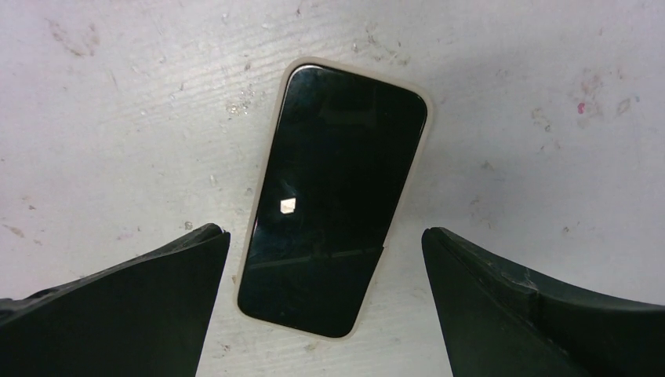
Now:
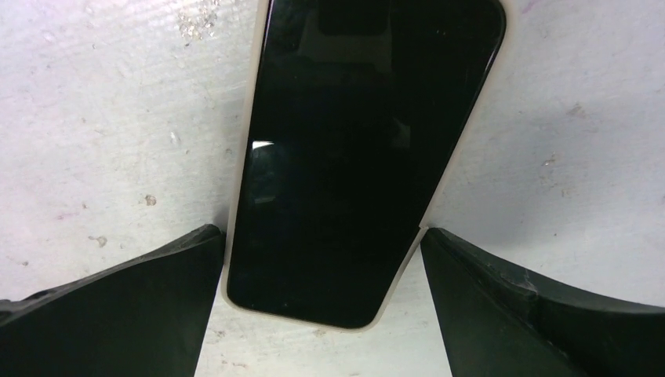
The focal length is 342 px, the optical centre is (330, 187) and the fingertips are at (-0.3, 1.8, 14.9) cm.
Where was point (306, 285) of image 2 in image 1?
[299, 295]
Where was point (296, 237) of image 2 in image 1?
[294, 254]
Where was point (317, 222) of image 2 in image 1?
[309, 242]
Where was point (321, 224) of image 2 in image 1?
[312, 244]
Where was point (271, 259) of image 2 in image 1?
[274, 272]
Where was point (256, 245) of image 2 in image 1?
[263, 261]
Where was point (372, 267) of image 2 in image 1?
[350, 281]
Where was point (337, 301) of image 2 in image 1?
[323, 311]
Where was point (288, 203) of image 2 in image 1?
[289, 227]
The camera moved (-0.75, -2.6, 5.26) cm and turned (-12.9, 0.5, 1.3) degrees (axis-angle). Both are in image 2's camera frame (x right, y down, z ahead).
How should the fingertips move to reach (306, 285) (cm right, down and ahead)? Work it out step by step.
Same point in image 1: (299, 295)
Lens distortion: small
Corrected for the turn = (299, 295) rotated by (12.9, -0.5, -1.3) degrees = (299, 215)
Shift in y = 215 − 285 = -70 px
Pixels from centre = 215 − 187 = 28 px
Depth = (focal length × move down − pixels from centre × move ahead) ÷ shift = (342 × (-2.6) − 28 × 5.26) ÷ (-70) = (-889.2 − 147.28) ÷ (-70) = -1036.48 ÷ (-70) = 14.8 cm
Right of the camera = (x − centre x) × depth ÷ focal length = (306 − 330) × 14.8 ÷ 342 = -1.0 cm
Down from the camera = (y − centre y) × depth ÷ focal length = (285 − 187) × 14.8 ÷ 342 = 4.2 cm
From the fingertips = (right, down, depth) − fingertips = (-1.0, 4.2, 14.8) − (-0.3, 1.8, 14.9) = (-0.7, 2.4, -0.1) cm
Would the fingertips close on that exact spot? maybe
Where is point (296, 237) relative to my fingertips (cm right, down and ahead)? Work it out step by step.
Same point in image 1: (294, 254)
Lens distortion: small
Corrected for the turn = (294, 254) rotated by (12.9, -0.5, -1.3) degrees = (292, 177)
Shift in y = 177 − 237 = -60 px
Pixels from centre = 177 − 187 = -10 px
Depth = (focal length × move down − pixels from centre × move ahead) ÷ shift = (342 × (-2.6) − (-10) × 5.26) ÷ (-60) = (-889.2 − (-52.6)) ÷ (-60) = -836.6 ÷ (-60) = 13.9 cm
Right of the camera = (x − centre x) × depth ÷ focal length = (296 − 330) × 13.9 ÷ 342 = -1.4 cm
Down from the camera = (y − centre y) × depth ÷ focal length = (237 − 187) × 13.9 ÷ 342 = 2.0 cm
From the fingertips = (right, down, depth) − fingertips = (-1.4, 2.0, 13.9) − (-0.3, 1.8, 14.9) = (-1.1, 0.2, -1.0) cm
Would the fingertips close on that exact spot? yes
